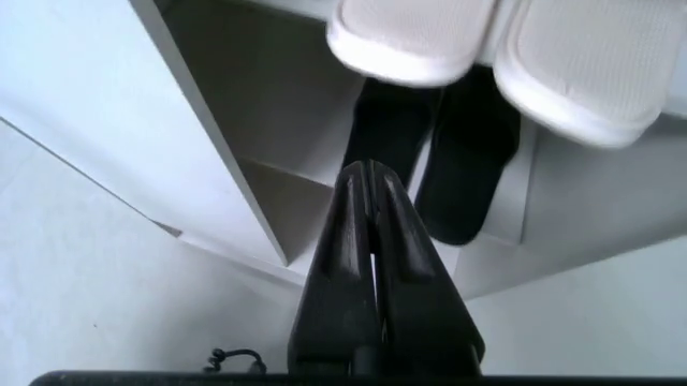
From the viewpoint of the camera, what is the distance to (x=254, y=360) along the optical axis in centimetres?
62.1

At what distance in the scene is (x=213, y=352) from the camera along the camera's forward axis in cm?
62.2

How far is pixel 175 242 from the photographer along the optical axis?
0.718m

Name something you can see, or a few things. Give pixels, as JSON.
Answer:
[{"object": "black slippers", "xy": [466, 171]}, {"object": "white slippers", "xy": [413, 39]}]

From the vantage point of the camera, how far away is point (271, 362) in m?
0.624
